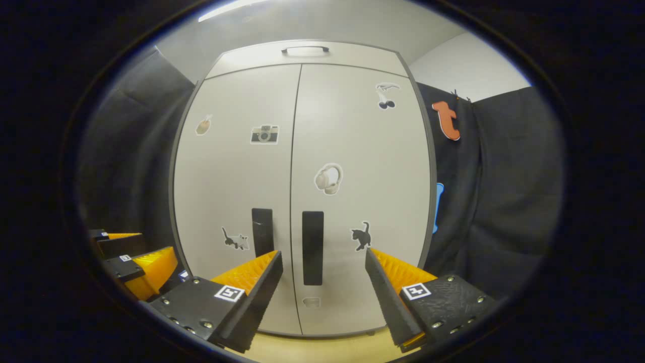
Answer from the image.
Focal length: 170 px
Operator: Does this frame include the shoe cabinet? Write 1 for yes and 0 for no.
Robot: 1
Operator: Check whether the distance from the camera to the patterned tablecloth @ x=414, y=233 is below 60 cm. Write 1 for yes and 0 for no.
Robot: I can't find the patterned tablecloth in this picture.
